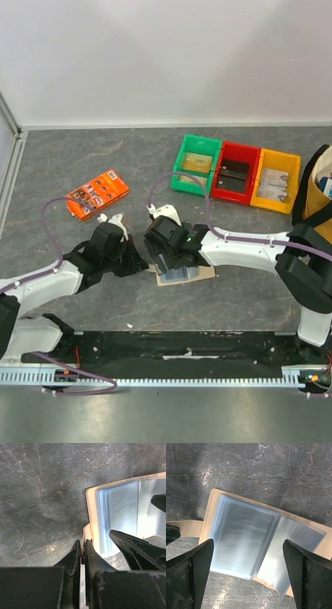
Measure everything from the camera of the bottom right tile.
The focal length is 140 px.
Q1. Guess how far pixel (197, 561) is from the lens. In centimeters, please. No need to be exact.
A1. Around 10 centimeters.

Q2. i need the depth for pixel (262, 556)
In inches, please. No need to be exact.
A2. Roughly 7 inches from the viewpoint.

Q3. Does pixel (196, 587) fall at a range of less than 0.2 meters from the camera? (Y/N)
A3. Y.

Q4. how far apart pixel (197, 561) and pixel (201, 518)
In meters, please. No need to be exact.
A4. Somewhere around 0.07 meters.

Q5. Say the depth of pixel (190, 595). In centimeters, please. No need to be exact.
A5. The camera is 9 centimeters from pixel (190, 595).

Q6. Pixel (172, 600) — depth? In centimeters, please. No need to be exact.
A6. About 7 centimeters from the camera.

